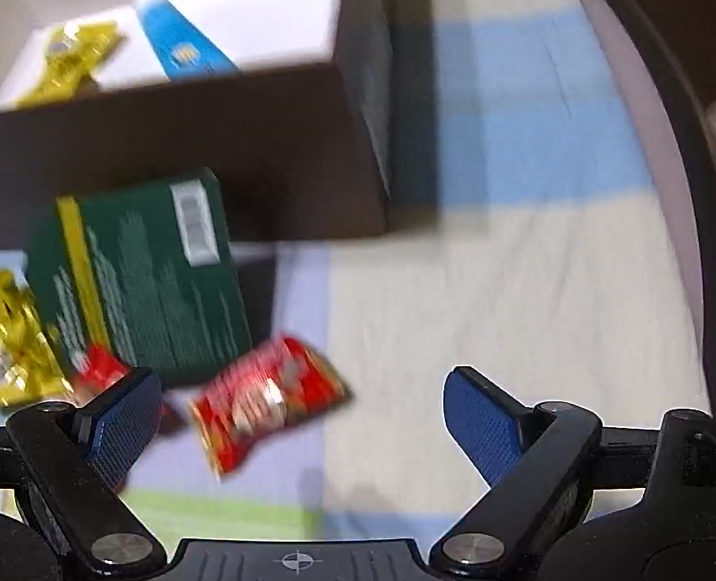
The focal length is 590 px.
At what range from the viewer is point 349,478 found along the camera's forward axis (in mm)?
259

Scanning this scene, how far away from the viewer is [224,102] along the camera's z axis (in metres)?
0.24

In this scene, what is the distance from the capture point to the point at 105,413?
0.321 ft

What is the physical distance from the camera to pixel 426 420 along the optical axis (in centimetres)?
26.6

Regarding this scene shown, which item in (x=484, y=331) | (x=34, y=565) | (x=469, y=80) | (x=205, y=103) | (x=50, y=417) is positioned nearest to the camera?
(x=34, y=565)

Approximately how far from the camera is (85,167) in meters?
0.28

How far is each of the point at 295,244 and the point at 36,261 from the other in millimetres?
140

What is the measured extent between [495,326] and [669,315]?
0.09m

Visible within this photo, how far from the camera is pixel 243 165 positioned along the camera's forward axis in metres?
0.28

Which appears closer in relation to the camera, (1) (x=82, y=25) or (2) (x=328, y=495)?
(2) (x=328, y=495)

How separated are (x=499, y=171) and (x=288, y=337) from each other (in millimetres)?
146

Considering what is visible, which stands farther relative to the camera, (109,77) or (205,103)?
(109,77)

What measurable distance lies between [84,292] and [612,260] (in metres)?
0.27

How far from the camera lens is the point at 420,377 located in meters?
0.28

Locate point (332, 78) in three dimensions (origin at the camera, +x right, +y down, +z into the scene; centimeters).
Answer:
(-0.9, -8.2, 22.4)

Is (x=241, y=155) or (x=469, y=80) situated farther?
(x=469, y=80)

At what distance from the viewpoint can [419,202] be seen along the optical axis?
0.32 metres

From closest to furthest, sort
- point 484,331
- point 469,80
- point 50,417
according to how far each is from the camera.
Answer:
point 50,417, point 484,331, point 469,80

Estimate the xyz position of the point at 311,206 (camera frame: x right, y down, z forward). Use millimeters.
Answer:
(-23, -42, 300)

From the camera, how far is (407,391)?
0.27 m

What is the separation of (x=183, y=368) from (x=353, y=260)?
10.2 centimetres

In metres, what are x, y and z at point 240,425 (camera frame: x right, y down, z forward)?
(-0.053, 0.062, 0.267)

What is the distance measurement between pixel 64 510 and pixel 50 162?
0.27 metres
